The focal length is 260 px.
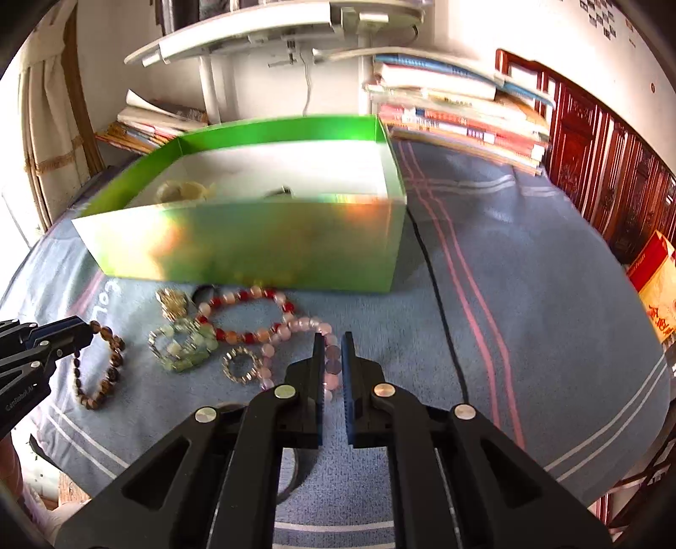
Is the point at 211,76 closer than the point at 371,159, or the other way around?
the point at 371,159

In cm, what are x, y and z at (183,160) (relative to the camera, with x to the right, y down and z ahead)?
(-21.3, -16.2, 29.8)

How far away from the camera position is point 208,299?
0.18m

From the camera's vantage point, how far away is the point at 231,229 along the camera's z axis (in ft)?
0.46

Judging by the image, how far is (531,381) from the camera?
12.1 centimetres

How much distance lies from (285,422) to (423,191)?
27.0 cm

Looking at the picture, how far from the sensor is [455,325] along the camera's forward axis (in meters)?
0.16

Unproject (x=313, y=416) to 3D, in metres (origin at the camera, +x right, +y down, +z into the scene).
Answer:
(-0.006, 0.043, 0.070)

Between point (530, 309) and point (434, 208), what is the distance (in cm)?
13.8

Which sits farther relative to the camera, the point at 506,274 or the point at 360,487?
the point at 506,274

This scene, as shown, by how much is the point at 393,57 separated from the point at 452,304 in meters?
0.33

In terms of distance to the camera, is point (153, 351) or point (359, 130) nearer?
point (153, 351)

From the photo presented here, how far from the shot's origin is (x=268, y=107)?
52.6 cm

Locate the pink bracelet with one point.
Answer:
(308,325)

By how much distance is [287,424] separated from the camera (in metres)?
0.07

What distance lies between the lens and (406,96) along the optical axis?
306 millimetres

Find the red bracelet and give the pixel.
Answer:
[249,317]

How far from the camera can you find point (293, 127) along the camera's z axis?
27.4 centimetres

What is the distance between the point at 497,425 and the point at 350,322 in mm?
113
